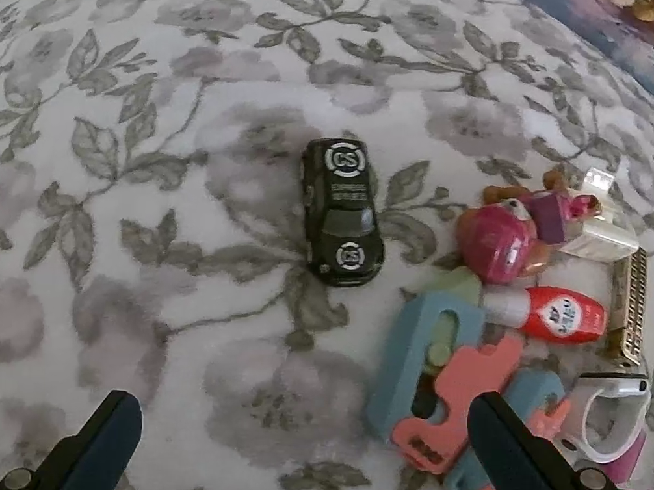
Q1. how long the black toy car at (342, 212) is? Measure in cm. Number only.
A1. 6.8

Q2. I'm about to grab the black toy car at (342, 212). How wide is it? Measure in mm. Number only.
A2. 33

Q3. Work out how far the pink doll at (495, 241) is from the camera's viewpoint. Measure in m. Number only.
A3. 0.160

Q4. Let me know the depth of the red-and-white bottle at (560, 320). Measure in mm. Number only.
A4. 165

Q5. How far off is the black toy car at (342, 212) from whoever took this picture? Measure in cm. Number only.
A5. 16.8

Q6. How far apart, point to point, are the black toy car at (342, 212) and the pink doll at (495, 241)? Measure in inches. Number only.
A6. 2.7

